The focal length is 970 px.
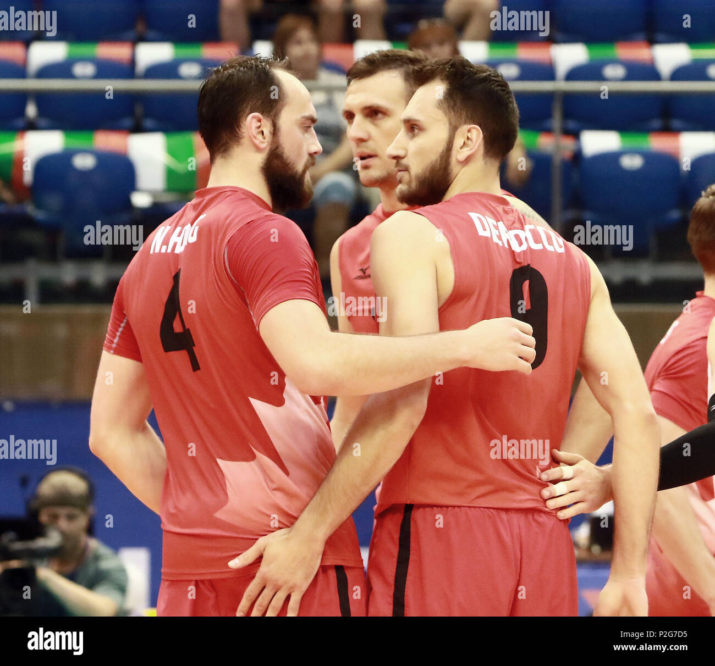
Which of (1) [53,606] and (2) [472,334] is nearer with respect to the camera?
(2) [472,334]

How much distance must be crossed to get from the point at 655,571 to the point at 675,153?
2.93 m

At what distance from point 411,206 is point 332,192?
2.27 metres

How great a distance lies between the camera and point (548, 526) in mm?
2049

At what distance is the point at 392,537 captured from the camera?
202 centimetres

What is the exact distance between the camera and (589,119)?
5199mm

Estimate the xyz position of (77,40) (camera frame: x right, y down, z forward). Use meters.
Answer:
(-1.85, -1.93, 6.39)

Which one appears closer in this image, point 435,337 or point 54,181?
point 435,337

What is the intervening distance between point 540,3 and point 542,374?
17.4ft

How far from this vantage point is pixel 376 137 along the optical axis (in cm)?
306

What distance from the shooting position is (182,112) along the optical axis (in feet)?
16.3

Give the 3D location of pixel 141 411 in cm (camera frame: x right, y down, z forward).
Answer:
(-51, 18, 228)

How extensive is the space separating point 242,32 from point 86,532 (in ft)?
11.7

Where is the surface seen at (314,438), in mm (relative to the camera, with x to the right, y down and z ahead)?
(-93, 228, 2086)

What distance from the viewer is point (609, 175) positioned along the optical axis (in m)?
4.97

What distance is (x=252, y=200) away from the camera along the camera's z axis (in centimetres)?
210

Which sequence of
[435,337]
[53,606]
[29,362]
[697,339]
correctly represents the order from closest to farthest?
[435,337]
[697,339]
[53,606]
[29,362]

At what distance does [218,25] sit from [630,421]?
5.07 metres

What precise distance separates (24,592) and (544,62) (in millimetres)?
4340

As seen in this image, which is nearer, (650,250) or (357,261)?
(357,261)

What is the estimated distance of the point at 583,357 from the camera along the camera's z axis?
2.20 meters

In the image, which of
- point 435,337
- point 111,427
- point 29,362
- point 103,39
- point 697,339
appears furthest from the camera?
point 103,39

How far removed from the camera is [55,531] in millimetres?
4031
